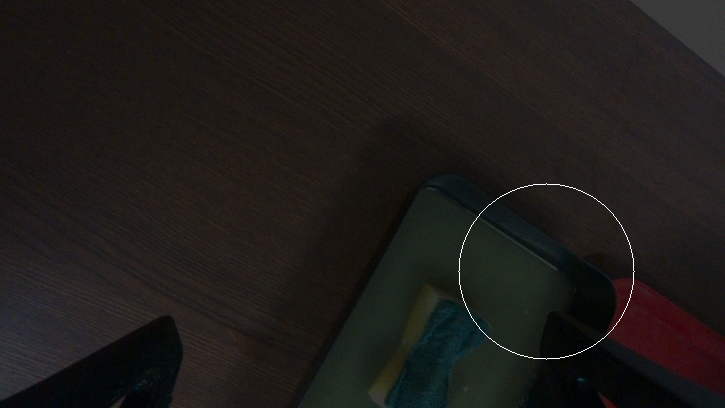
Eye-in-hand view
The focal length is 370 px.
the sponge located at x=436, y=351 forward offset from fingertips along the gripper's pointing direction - 12 centimeters.
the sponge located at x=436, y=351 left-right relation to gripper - Right.
